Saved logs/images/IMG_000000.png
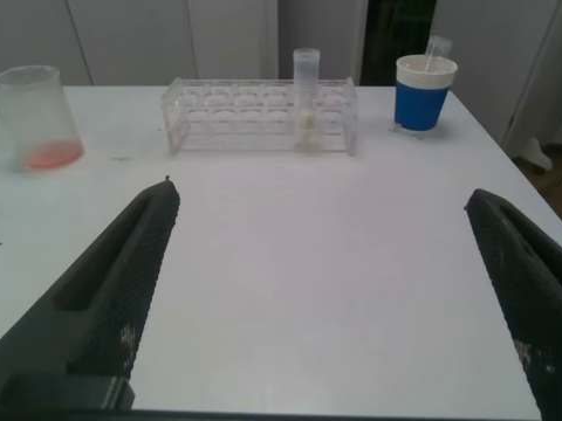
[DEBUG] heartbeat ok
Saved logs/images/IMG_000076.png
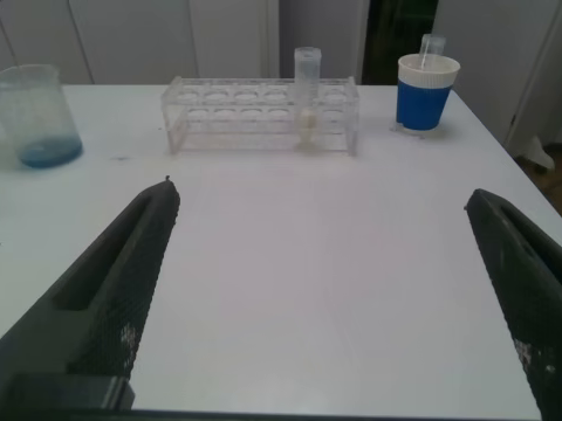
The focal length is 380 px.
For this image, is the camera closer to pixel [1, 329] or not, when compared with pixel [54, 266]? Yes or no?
Yes.
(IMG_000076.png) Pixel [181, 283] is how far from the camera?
32.2 cm.
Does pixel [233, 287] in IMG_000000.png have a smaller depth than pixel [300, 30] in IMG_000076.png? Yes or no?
Yes.
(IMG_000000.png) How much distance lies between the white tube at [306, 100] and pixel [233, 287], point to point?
26.0 cm.
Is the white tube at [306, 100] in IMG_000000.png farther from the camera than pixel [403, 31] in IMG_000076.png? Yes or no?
No.
